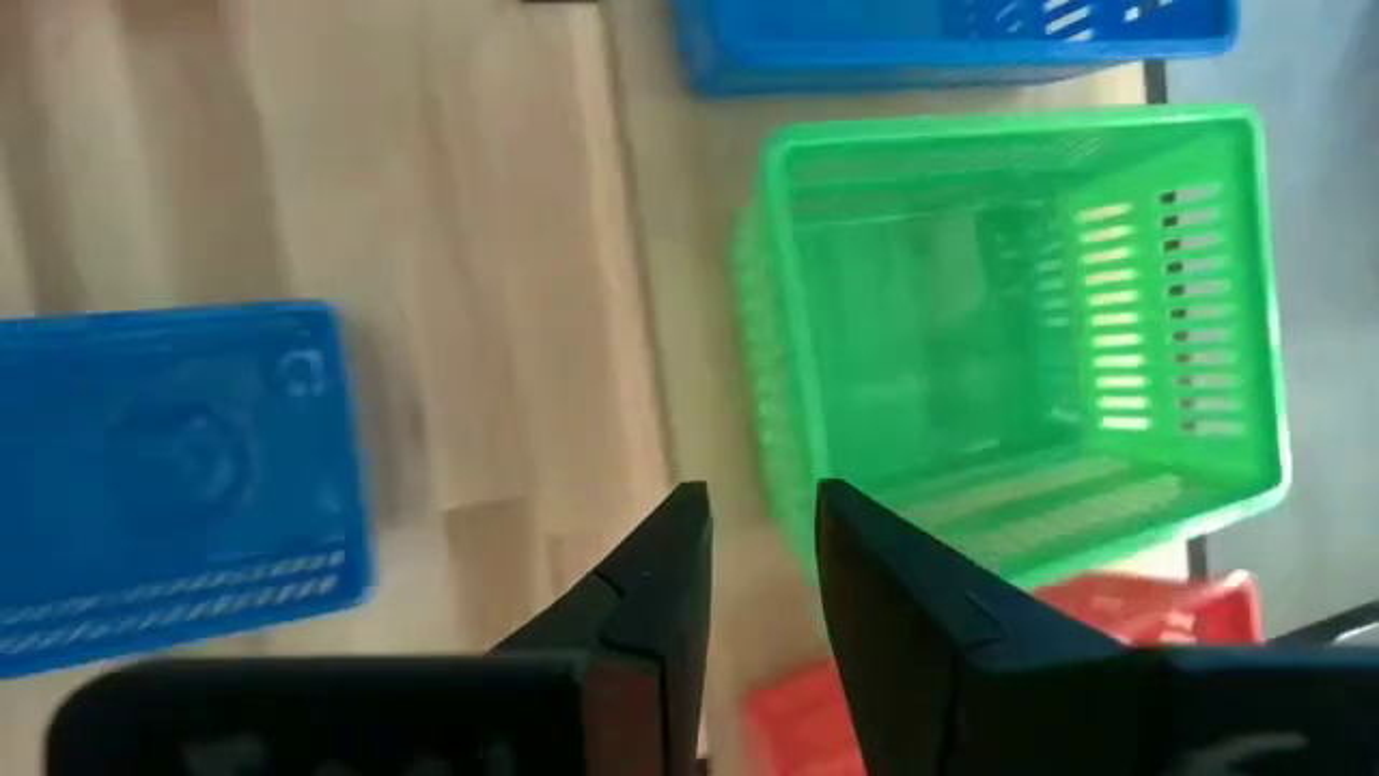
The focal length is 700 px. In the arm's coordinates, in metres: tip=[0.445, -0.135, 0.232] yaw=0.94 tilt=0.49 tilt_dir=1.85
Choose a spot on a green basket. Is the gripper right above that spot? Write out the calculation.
Green basket: pixel (1013, 324)
Going straight down, the gripper lands at: (570, 438)
Gap right in the image ≈ 0.131 m
Gap up in the image ≈ 0.045 m
Image right, in the arm's axes = (cos(yaw), sin(yaw)) = (cos(0.94), sin(0.94)) = (0.590, 0.808)
Image up, in the arm's axes = (-sin(yaw), cos(yaw)) = (-0.808, 0.590)
Move = gap right · image right + gap up · image up = 0.131 · (0.590, 0.808) + 0.045 · (-0.808, 0.590) = (0.041, 0.132) m
Target = tip + move = (0.445, -0.135) + (0.041, 0.132) = (0.486, -0.003) m
Length of the move = √(0.041² + 0.132²) = 0.138 m
Lined up (within 0.02 m)? 0.138 ≥ 0.02, so no
